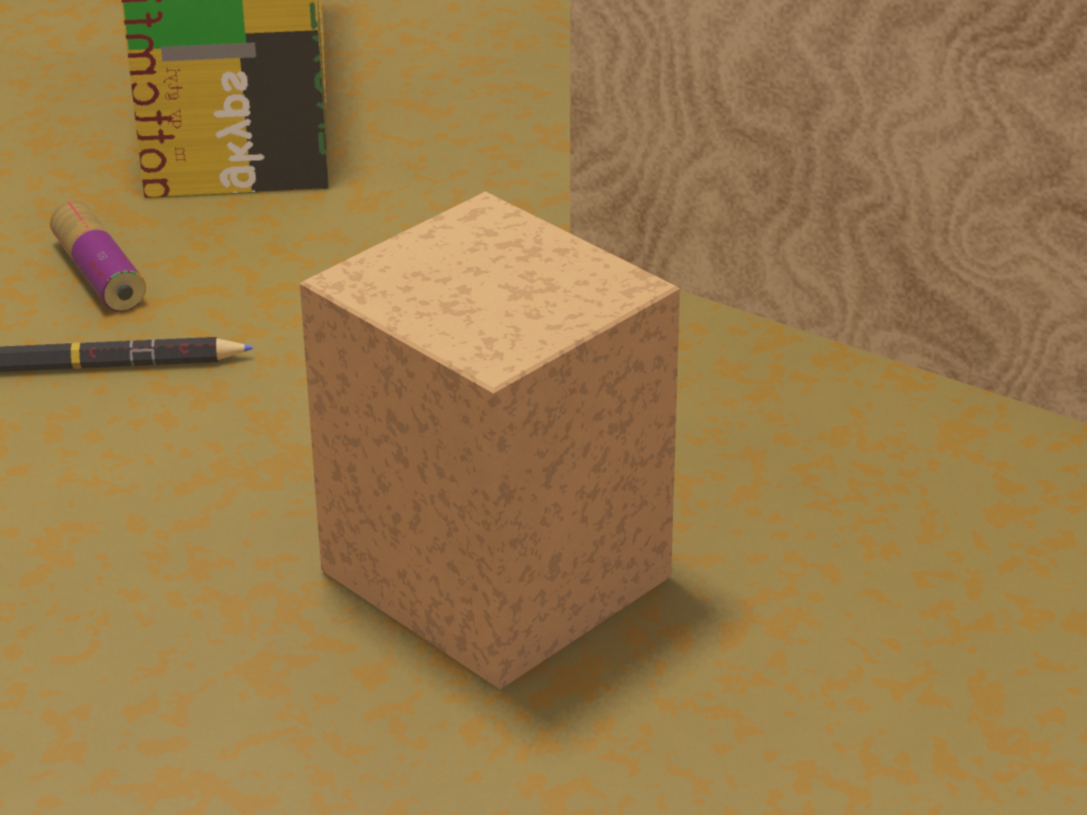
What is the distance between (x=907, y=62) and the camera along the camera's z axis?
66.6 centimetres

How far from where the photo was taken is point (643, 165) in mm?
736

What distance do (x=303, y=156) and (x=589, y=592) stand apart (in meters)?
0.25

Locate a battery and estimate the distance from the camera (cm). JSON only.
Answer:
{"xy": [98, 256], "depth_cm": 74.5}

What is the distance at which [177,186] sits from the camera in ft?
2.62

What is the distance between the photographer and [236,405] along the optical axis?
702 millimetres

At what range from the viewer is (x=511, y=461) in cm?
56.2

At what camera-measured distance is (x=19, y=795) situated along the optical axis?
568 mm

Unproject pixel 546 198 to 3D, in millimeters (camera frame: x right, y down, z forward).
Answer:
(1, -70, 801)

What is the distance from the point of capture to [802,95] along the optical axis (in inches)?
27.20

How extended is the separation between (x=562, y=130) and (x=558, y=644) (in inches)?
11.02

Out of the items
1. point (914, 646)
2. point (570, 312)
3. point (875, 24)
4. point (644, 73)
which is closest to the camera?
point (570, 312)

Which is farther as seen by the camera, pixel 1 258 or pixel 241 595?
pixel 1 258

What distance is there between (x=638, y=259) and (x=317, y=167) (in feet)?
0.39

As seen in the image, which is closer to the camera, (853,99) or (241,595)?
(241,595)

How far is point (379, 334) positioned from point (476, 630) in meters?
0.08

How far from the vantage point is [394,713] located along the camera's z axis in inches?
23.28

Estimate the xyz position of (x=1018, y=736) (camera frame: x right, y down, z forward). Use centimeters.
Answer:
(11.5, 8.0, 58.3)
